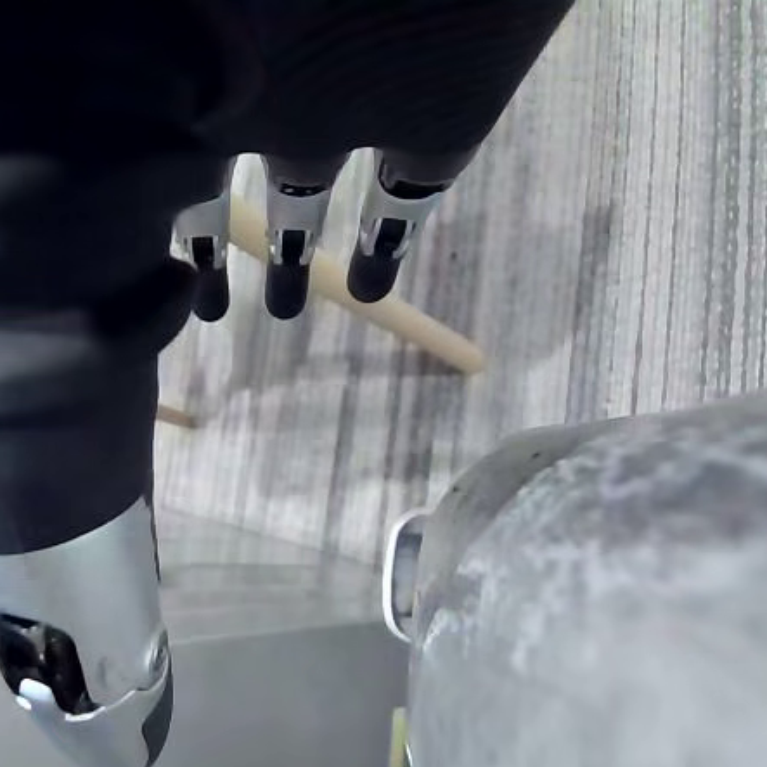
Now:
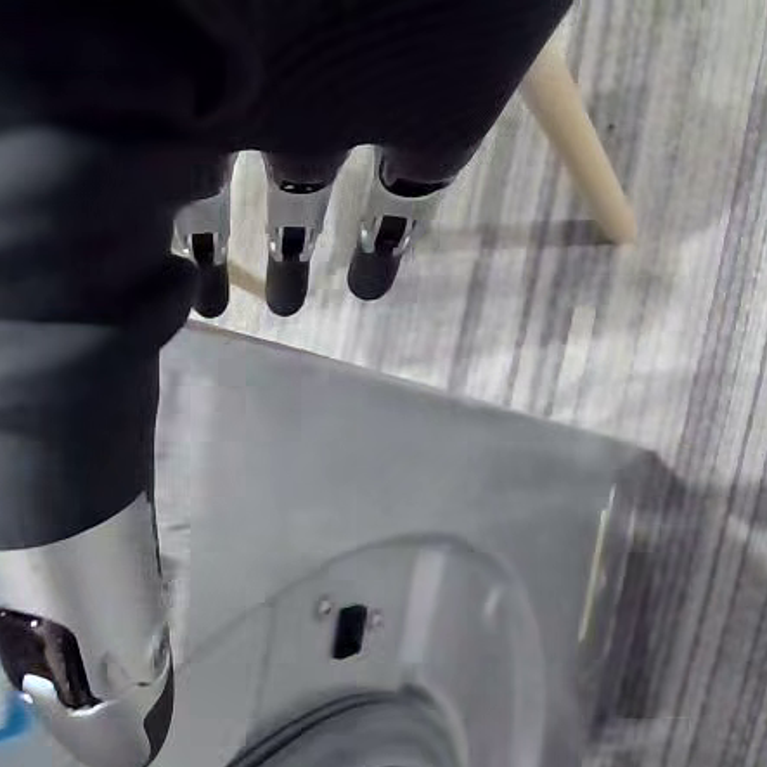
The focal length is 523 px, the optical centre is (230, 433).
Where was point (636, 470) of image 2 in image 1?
hidden
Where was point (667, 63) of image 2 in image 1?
[502, 189]
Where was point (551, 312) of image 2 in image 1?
[413, 444]
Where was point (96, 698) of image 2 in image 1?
on the gripper
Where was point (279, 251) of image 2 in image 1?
on the gripper
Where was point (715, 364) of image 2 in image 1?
hidden
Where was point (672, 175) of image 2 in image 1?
[513, 301]
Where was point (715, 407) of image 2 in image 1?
hidden
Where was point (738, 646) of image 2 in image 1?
out of view
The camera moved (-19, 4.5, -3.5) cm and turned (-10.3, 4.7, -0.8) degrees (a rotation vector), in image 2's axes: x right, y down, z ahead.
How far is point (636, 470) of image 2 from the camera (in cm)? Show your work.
Match in image 1: hidden, so can't triangulate
Depth ≈ 46.5 cm
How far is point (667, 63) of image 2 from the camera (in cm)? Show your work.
Match in image 1: (502, 189)
Lens distortion: too large to triangulate
Depth ≈ 45.9 cm
